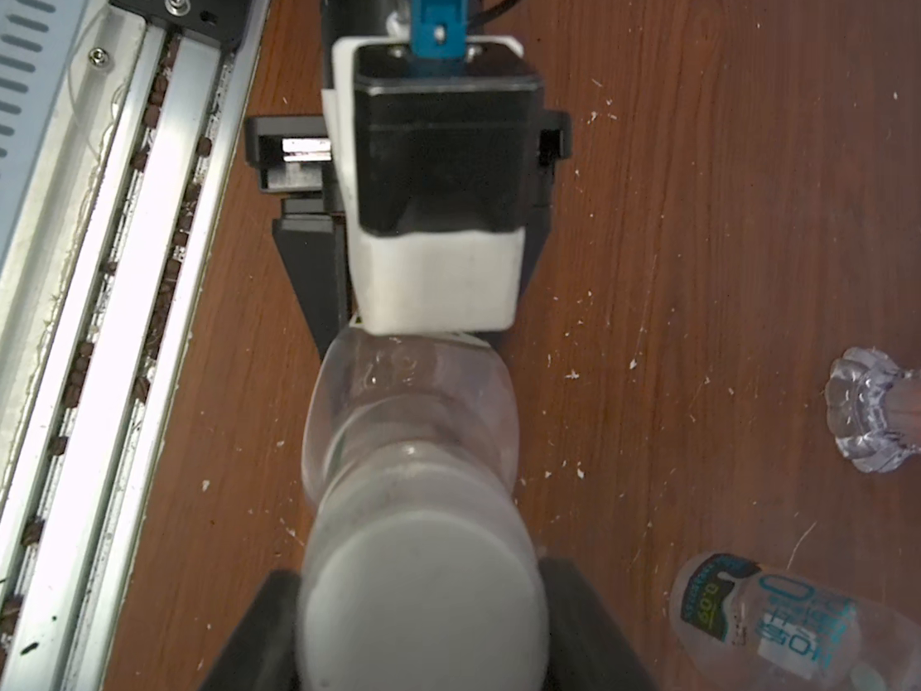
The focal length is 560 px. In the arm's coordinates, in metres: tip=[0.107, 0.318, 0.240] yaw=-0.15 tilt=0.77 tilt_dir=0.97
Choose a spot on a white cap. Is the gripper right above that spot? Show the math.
White cap: at (423, 638)
Where the gripper would land: (400, 596)
Error right in the image: about -0.003 m
Error up in the image: about -0.001 m
Image right, in the arm's axes = (cos(yaw), sin(yaw)) = (cos(-0.15), sin(-0.15)) = (0.989, -0.149)
Image up, in the arm's axes = (-sin(yaw), cos(yaw)) = (0.149, 0.989)
Move = error right * image right + error up * image up = -0.003 * (0.989, -0.149) + (-0.001) * (0.149, 0.989) = (-0.003, -0.001) m
Goal = tip + move = (0.107, 0.318) + (-0.003, -0.001) = (0.104, 0.317) m
Length of the move = sqrt((-0.003)^2 + (-0.001)^2) = 0.003 m
Lined up (within 0.02 m)? 0.003 < 0.02, so yes
